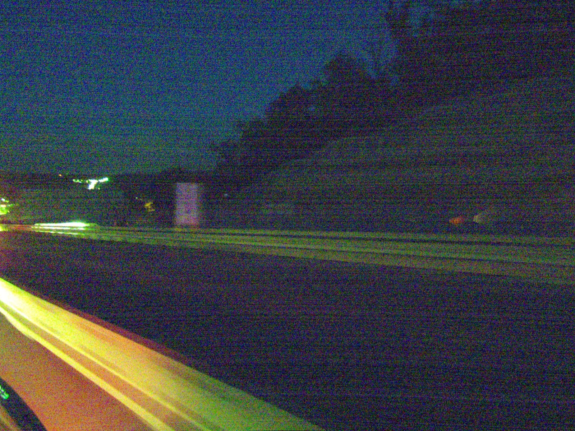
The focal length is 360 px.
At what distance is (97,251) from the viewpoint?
17316mm

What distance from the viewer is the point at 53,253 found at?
1687cm

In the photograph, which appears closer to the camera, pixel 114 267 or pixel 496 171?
pixel 114 267

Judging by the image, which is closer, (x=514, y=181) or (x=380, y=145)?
(x=514, y=181)

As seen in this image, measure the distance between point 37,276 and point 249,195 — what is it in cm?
6032

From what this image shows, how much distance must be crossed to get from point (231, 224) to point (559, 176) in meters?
48.6

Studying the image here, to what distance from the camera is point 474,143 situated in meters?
43.6

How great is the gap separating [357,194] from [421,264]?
43937 millimetres

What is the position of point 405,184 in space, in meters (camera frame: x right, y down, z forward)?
(16.03, -4.10, 48.63)

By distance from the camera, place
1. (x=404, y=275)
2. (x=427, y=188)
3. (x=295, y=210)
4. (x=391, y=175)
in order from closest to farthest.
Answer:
(x=404, y=275) → (x=427, y=188) → (x=391, y=175) → (x=295, y=210)

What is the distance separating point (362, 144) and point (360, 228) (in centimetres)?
1355

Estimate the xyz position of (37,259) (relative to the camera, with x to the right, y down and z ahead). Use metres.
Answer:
(-9.95, 1.70, 14.36)

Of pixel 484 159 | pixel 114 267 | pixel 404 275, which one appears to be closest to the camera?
pixel 404 275

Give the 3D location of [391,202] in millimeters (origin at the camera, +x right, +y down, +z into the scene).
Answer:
(14352, -1806, 49519)

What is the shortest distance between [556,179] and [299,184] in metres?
34.9

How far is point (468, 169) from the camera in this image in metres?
43.7

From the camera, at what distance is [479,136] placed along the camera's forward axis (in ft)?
142

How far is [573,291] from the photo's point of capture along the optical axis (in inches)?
258

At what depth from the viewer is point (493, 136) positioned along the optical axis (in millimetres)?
42298

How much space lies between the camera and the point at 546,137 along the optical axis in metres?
38.9

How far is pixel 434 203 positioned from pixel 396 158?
842cm

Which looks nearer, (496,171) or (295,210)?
(496,171)

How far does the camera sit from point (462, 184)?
4406 centimetres
